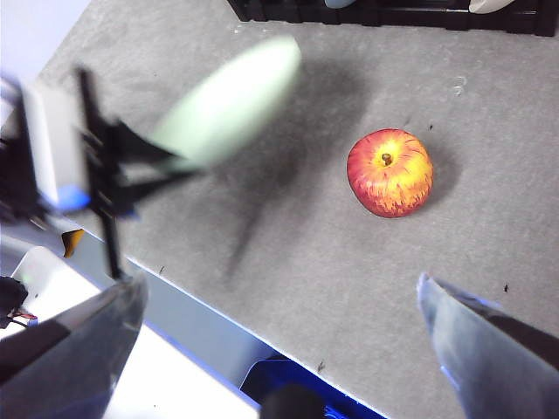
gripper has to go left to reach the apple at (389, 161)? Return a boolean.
false
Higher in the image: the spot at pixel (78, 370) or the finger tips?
The finger tips.
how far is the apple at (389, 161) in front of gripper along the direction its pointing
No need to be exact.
0.20 m.
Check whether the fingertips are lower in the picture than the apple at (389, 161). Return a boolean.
True.
